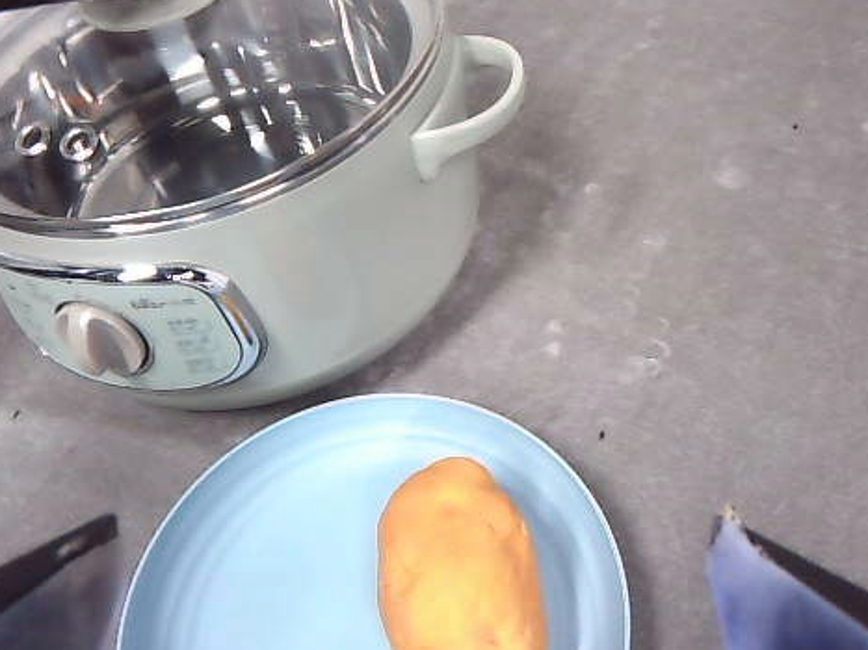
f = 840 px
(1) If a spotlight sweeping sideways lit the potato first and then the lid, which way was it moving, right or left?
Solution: left
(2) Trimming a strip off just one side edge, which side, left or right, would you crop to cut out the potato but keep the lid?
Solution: right
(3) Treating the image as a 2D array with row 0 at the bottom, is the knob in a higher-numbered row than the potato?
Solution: yes
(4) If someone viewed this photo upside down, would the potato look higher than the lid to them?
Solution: yes
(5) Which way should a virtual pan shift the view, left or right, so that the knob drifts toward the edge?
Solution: right
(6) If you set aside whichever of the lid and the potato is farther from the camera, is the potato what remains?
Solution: yes
